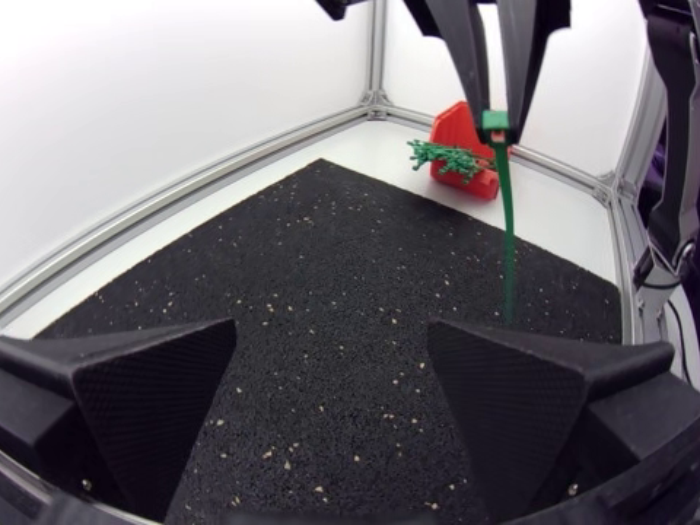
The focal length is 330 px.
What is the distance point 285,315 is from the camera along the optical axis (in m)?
0.339

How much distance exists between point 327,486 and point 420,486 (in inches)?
2.88

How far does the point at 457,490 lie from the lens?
0.212 meters

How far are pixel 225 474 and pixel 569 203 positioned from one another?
29.28 inches

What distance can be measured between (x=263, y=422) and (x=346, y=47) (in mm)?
813

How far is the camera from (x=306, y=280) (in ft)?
1.244

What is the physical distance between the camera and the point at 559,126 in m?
0.638

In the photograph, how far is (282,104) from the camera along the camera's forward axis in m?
0.634

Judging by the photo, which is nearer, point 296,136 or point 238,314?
point 238,314

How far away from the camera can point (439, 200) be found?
0.551m

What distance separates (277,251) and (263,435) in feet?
0.771

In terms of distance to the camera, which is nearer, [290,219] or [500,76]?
[290,219]

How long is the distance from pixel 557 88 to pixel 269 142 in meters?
0.681

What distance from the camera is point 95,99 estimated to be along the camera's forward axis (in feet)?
1.034

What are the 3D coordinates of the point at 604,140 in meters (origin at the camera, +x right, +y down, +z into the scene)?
(0.618, -0.274, 0.580)

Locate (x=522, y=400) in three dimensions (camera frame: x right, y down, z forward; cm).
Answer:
(3.5, 2.8, 5.6)

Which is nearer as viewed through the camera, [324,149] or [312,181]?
[312,181]

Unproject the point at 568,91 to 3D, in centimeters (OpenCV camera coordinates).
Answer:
(52.2, -38.6, 57.6)

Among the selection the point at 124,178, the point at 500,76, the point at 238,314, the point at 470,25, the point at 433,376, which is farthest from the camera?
the point at 500,76

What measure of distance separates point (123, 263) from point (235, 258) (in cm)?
17.8

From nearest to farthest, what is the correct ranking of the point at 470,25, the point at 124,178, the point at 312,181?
1. the point at 470,25
2. the point at 124,178
3. the point at 312,181

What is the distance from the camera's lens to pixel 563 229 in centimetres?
51.4

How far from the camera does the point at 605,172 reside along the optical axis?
2.020 feet
